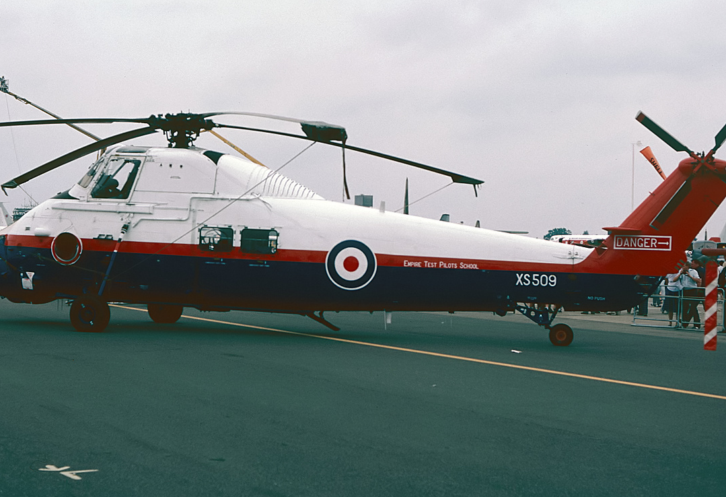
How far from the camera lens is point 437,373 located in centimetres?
1015

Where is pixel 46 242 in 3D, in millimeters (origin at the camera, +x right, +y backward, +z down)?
(-6740, -14574, -121)

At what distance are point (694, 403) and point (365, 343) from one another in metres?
6.52

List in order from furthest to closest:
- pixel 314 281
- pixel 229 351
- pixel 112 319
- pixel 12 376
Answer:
pixel 112 319, pixel 314 281, pixel 229 351, pixel 12 376

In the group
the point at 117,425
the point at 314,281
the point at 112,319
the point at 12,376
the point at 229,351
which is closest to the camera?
the point at 117,425

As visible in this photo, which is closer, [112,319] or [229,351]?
[229,351]

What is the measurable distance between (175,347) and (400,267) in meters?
4.59

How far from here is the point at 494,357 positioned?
12.0 metres

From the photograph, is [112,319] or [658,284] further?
[112,319]

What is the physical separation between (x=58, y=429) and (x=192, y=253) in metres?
7.95

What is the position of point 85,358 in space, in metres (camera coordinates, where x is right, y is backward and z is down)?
(-4.27, -10.52, 1.69)

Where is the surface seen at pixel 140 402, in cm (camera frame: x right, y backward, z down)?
(-248, -764, 172)

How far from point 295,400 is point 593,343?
937 cm

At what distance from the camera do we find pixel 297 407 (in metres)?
7.67

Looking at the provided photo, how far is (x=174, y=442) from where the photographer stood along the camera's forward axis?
6.11 meters

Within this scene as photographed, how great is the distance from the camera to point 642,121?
1376cm

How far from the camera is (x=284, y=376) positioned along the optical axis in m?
9.56

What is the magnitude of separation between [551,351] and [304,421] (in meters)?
7.32

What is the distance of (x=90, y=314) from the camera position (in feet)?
46.0

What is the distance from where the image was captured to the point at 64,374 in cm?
922

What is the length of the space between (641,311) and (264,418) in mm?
20872

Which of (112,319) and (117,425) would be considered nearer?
(117,425)

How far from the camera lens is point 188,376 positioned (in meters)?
9.25
